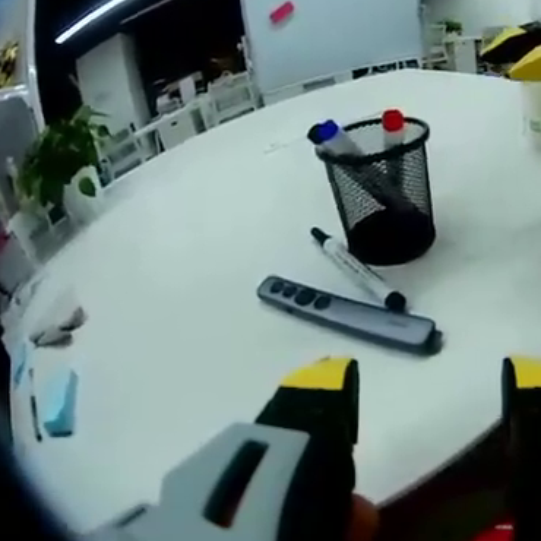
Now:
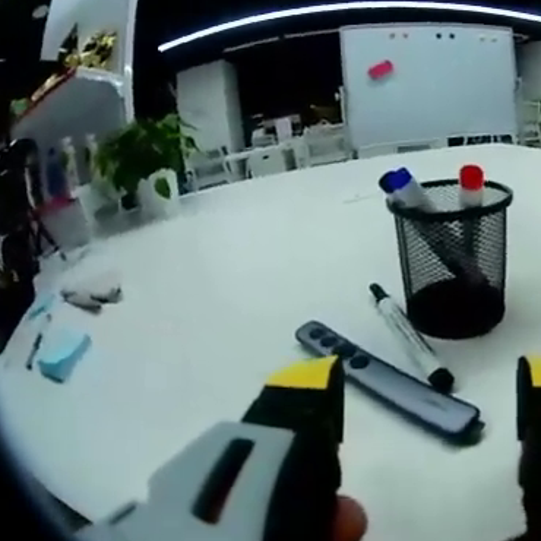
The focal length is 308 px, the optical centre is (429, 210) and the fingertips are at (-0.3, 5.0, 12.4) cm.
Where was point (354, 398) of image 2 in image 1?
[322, 334]
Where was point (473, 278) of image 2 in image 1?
[402, 207]
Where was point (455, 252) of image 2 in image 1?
[385, 187]
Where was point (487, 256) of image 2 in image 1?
[413, 186]
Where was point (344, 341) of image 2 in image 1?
[302, 287]
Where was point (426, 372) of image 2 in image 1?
[380, 297]
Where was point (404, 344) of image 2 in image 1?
[354, 277]
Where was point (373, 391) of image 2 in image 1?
[340, 324]
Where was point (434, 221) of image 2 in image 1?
[364, 164]
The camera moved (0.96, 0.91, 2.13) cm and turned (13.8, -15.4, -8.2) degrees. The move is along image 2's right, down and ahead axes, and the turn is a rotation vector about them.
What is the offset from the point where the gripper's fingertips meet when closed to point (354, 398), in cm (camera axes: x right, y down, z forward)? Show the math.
In image 1: (322, 334)
Lens distortion: noticeable, but triangulation still works here
With the camera's turn undone = (322, 334) rotated by (-13.8, 15.4, 8.2) degrees = (378, 407)
Disparity in x = 378 - 354 = 24 px
Pixels from centre = 378 - 429 = -51 px
Depth = (focal length × move right - pixels from centre × move ahead) / disparity = (308 × 0.96 - (-51) × 2.13) / 24 = (295.68 - (-108.63)) / 24 = 404.31 / 24 = 16.8 cm
Right of the camera ≈ -4.9 cm
Down from the camera ≈ 12.1 cm
Offset = (right, down, depth) - fingertips = (-4.9, 12.1, 16.8) - (-0.3, 5.0, 12.4) = (-4.6, 7.1, 4.4) cm
Is that point where the fingertips would close? no
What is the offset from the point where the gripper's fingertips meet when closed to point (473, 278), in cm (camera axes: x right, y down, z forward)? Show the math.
In image 1: (402, 207)
Lens distortion: small
With the camera's turn undone = (402, 207) rotated by (-13.8, 15.4, 8.2) degrees = (481, 285)
Disparity in x = 481 - 473 = 8 px, too small to triangulate
Depth by eye ≈ 19.6 cm
Right of the camera = (x - centre x) × depth / focal length = (473 - 429) × 19.6 / 308 = 2.8 cm
Down from the camera = (y - centre y) × depth / focal length = (278 - 210) × 19.6 / 308 = 4.3 cm
Offset = (right, down, depth) - fingertips = (2.8, 4.3, 19.6) - (-0.3, 5.0, 12.4) = (3.1, -0.7, 7.2) cm
Is that point where the fingertips would close? no
